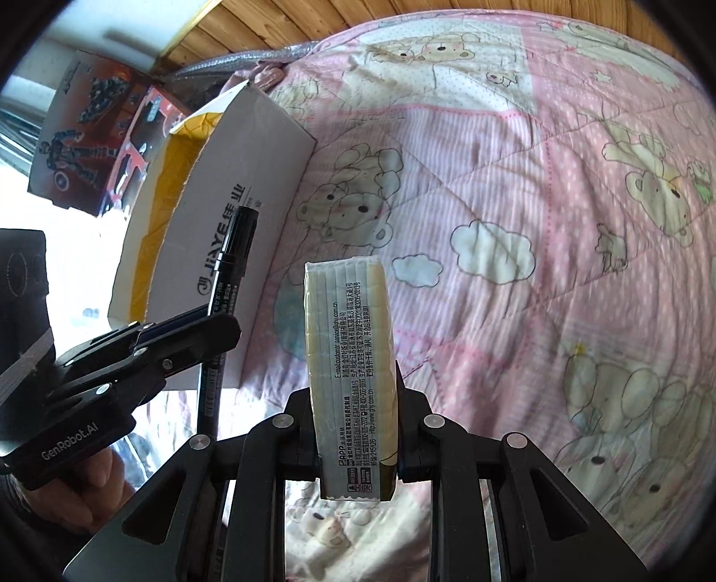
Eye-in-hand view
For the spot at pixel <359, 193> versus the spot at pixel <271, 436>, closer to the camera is the spot at pixel <271, 436>.
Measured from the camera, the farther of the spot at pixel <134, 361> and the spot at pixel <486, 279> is the spot at pixel <486, 279>.
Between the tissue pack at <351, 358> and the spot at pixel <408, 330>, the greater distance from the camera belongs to the spot at pixel <408, 330>.
